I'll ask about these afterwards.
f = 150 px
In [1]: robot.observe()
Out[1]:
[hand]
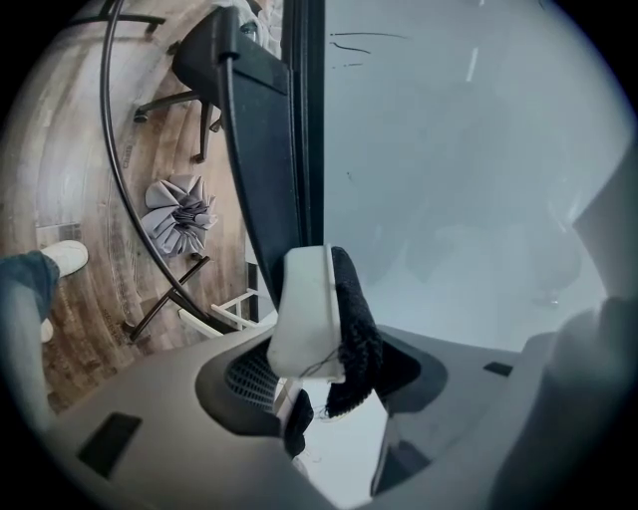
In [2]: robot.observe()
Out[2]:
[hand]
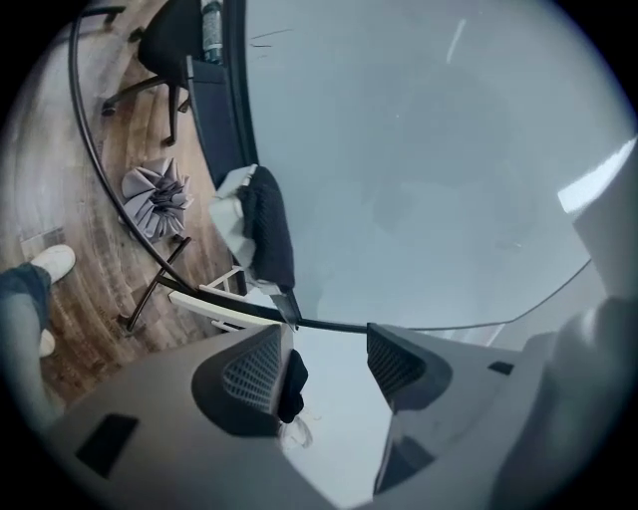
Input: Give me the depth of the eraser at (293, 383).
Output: 571 millimetres
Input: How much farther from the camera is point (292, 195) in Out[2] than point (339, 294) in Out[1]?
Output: 59 millimetres
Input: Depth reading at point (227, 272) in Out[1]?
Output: 1030 millimetres
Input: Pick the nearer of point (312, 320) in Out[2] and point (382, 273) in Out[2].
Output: point (382, 273) in Out[2]
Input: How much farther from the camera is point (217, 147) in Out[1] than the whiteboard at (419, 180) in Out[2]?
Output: 606 millimetres
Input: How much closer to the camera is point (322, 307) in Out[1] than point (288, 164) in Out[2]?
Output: 39 millimetres
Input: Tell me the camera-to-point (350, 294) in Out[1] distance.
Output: 80 millimetres
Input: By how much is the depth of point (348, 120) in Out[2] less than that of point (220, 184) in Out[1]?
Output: 745 millimetres
